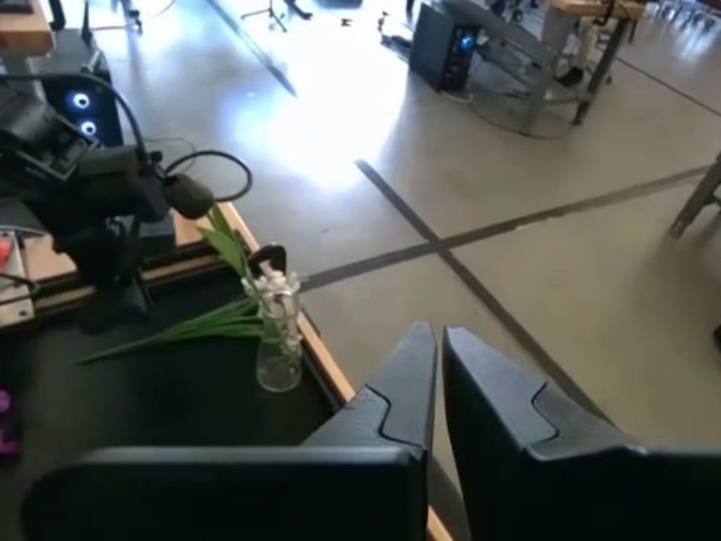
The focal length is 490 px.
The spot at pixel x=651, y=355 is more remote from the camera than the spot at pixel x=230, y=421 by 1.29 m.
The range from the camera to the spot at pixel x=329, y=367 is 0.67 m.
The distance between the lens and the spot at pixel x=93, y=229 is 0.52 m.
The range from the camera to the spot at pixel x=194, y=125 is 2.67 m.
The estimated distance from the spot at pixel x=194, y=125 to the spot at pixel x=329, y=367 is 2.35 m.
The range from the camera to the spot at pixel x=418, y=128 is 3.01 m.
The distance between the lens and the spot at pixel x=458, y=89 is 3.52 m.
A straight line from the spot at pixel x=458, y=89 to the spot at pixel x=93, y=229 would be 3.42 m long.
